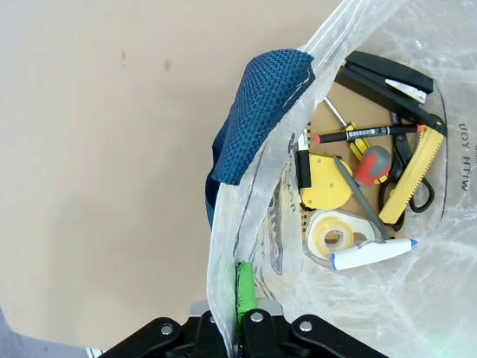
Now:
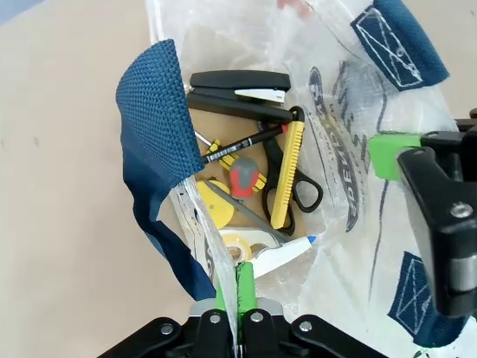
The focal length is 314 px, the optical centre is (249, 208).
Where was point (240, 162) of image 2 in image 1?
[378, 149]
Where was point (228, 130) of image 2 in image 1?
[372, 116]
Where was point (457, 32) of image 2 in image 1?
out of view
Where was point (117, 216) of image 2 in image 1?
hidden
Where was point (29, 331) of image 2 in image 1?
[85, 259]
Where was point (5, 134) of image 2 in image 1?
[130, 44]
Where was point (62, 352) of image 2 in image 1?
[115, 290]
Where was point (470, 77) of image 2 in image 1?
out of view
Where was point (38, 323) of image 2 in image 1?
[99, 253]
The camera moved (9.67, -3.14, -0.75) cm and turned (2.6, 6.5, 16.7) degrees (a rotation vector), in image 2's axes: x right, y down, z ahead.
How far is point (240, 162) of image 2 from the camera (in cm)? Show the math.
Match in image 1: (378, 149)
Lens distortion: too large to triangulate
Depth by eye ≈ 36.9 cm
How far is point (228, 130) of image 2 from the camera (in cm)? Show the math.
Match in image 1: (372, 116)
Lens distortion: too large to triangulate
Depth by eye ≈ 37.1 cm
